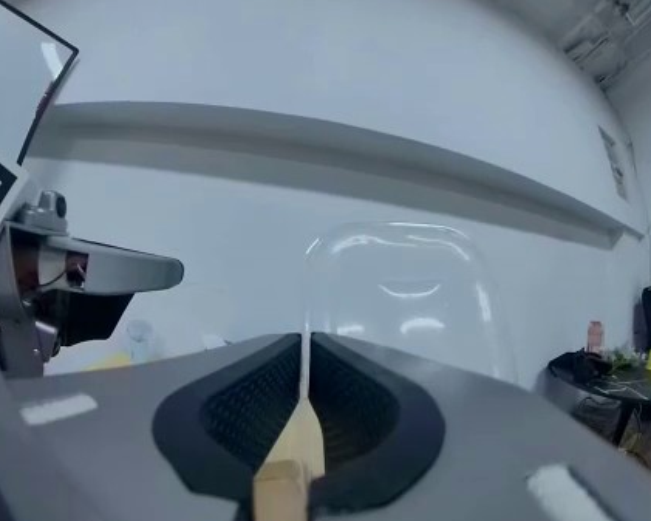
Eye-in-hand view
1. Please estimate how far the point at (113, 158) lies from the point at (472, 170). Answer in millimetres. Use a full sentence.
Going straight from the point at (113, 158) to the point at (472, 170) covers 1254 mm.
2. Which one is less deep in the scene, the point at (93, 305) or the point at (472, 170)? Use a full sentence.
Of the point at (93, 305) and the point at (472, 170), the shallower in depth is the point at (93, 305).
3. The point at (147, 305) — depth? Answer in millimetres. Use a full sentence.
Looking through the camera, the point at (147, 305) is about 583 mm away.
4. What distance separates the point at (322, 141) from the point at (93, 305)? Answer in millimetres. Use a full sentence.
The actual distance between the point at (322, 141) and the point at (93, 305) is close to 679 mm.
